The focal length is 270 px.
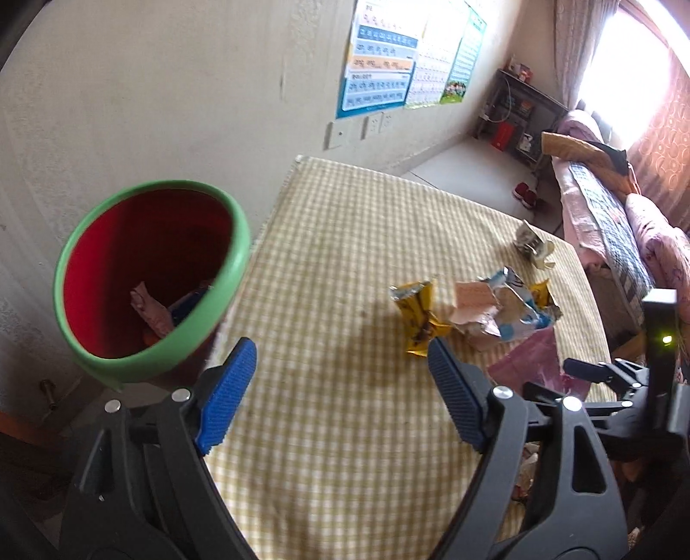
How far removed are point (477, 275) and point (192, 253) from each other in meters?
0.394

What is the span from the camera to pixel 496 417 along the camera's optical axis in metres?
0.061

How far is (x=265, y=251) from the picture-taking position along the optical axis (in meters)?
0.262

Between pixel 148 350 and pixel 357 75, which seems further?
pixel 357 75

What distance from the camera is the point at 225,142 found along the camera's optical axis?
1.459 ft

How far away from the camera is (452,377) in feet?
0.282

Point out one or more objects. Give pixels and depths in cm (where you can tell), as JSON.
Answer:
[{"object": "yellow wrapper", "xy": [418, 319], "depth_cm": 21.6}, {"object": "checked tablecloth", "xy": [345, 241], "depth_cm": 28.7}, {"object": "bed", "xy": [621, 216]}]

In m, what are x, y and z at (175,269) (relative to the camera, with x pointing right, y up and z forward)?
(-0.265, 0.002, 0.360)

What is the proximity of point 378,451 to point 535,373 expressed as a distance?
0.502ft

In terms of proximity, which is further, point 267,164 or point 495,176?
point 495,176

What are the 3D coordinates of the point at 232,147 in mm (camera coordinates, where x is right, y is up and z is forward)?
(-226, 253, 467)

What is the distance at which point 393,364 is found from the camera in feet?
0.697

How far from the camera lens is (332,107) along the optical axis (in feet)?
1.998

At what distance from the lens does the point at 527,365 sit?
0.605 feet

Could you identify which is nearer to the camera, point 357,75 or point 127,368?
point 127,368

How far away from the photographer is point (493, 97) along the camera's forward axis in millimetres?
1702

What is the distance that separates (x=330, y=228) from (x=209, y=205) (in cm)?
14.9

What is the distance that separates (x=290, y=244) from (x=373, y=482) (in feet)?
0.773
